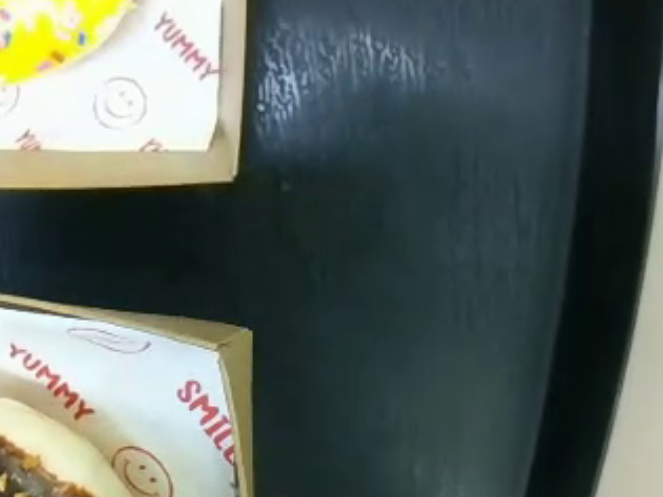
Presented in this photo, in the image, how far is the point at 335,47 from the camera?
245mm

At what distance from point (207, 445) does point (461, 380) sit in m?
0.14

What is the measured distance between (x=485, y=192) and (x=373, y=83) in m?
0.05

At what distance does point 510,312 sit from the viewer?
271 millimetres

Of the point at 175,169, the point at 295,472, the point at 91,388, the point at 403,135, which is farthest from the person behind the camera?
the point at 295,472

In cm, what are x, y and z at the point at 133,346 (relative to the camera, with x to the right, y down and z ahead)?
(-3.9, 1.9, 14.6)

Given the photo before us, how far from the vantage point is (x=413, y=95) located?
0.25 m

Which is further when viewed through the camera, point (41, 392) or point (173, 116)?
point (173, 116)

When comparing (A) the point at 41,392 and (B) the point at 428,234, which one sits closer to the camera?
(A) the point at 41,392

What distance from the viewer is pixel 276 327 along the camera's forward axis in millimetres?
271

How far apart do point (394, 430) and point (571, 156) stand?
0.12 metres

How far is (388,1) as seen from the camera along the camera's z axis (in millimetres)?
241

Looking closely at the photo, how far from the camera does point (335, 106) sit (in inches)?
9.85

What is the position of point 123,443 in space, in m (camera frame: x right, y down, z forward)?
(-0.044, 0.041, 0.153)

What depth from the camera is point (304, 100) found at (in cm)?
24.9

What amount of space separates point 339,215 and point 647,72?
0.373ft

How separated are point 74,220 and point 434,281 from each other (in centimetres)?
12.8

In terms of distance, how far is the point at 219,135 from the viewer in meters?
0.24

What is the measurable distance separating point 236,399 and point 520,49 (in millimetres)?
160

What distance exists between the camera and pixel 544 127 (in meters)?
0.25

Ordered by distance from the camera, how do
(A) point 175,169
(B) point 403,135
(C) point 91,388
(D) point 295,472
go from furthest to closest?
(D) point 295,472
(B) point 403,135
(A) point 175,169
(C) point 91,388

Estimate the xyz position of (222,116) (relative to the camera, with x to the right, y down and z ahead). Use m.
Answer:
(-0.034, -0.042, 0.237)

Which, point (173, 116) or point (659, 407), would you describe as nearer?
point (173, 116)
